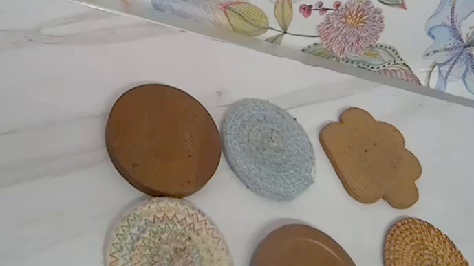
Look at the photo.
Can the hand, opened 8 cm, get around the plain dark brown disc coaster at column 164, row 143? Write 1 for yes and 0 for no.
0

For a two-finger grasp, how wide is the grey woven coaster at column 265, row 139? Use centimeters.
10.4

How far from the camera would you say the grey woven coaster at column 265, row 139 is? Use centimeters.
46.5

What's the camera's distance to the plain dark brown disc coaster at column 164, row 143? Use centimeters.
41.3

